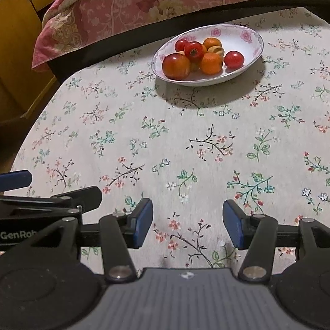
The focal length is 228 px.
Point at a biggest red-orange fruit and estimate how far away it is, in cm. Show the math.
Location: (176, 66)
Opposite edges: (161, 64), (190, 68)
Span in the image = √((190 − 161)² + (68 − 64)²) = 29 px
Physical span ≈ 4.2 cm
Distance from the camera = focal length × physical span / span in the image = 228 × 4.2 / 29 = 33.0 cm
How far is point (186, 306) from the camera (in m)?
0.044
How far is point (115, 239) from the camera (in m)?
0.073
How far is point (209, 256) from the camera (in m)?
0.185
